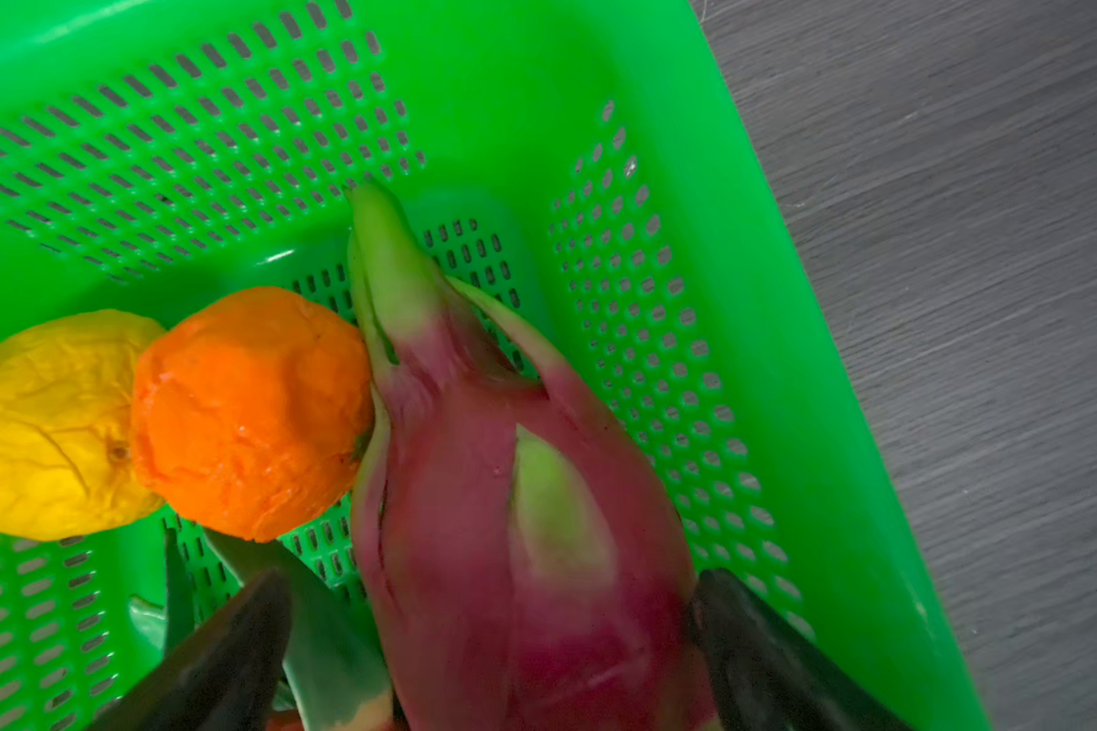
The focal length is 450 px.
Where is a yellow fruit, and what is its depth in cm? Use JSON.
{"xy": [29, 417], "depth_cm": 13.1}
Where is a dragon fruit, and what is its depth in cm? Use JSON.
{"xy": [519, 542], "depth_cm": 8.9}
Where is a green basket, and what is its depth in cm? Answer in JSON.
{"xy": [140, 117], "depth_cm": 12.3}
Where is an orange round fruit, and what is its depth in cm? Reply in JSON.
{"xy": [252, 384], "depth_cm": 12.3}
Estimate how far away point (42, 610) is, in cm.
16.4
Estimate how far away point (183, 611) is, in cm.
17.5
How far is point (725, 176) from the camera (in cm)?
9.1
